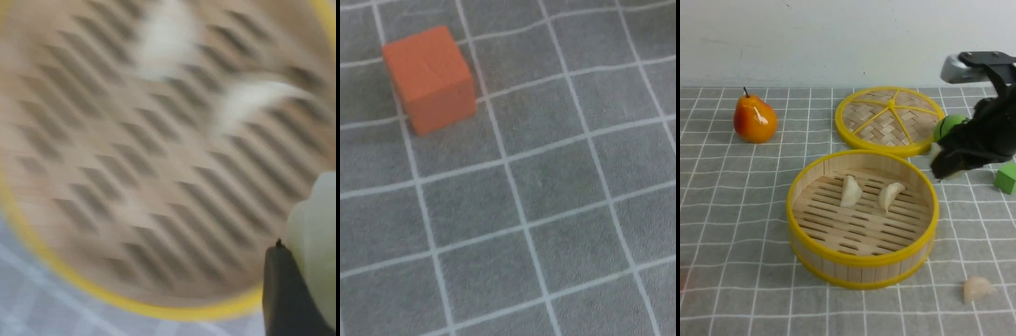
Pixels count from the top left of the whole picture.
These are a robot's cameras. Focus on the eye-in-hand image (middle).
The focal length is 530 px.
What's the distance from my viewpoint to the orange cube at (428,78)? 26 centimeters.
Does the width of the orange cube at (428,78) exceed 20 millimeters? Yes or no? Yes.
